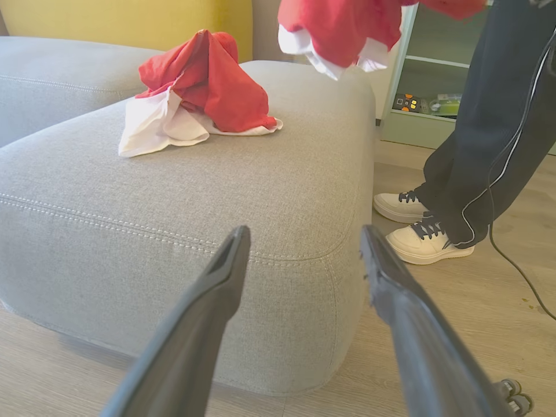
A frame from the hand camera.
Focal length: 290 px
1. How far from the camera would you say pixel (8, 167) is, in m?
About 0.390 m.
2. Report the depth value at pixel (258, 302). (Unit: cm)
Looks like 29.8 cm.
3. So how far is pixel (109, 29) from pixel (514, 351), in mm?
Somewhere around 1683 mm.
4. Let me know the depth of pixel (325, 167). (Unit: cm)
It's 40.3 cm away.
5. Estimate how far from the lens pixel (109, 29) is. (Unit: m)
It's about 1.173 m away.
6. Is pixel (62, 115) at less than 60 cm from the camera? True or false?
False.
